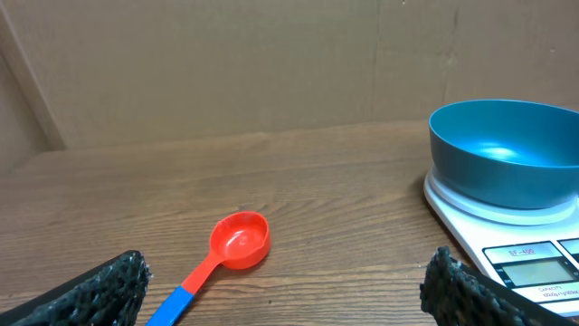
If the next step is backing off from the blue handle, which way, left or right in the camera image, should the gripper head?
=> Right.
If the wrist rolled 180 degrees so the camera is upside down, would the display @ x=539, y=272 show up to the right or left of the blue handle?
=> Left.
